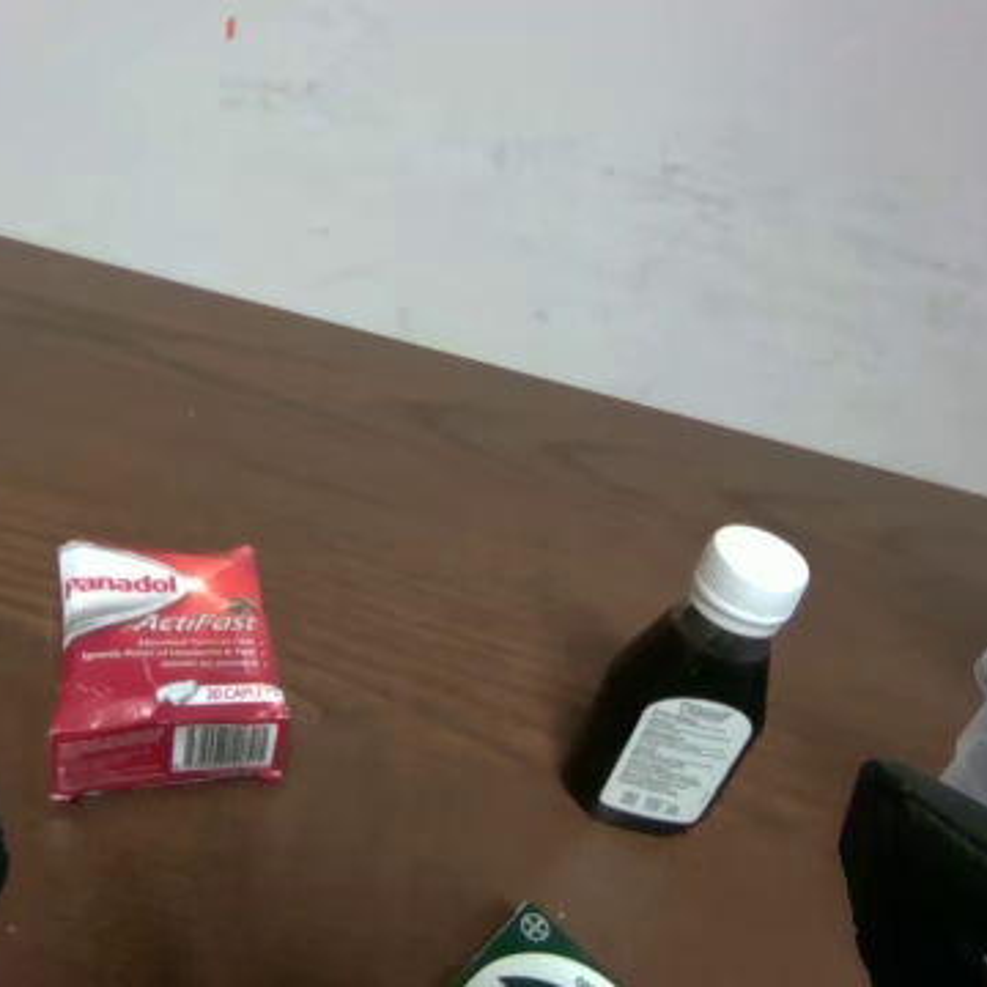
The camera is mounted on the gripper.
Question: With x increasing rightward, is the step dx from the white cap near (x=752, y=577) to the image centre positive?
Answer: no

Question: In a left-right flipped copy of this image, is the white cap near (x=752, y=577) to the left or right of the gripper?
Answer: left

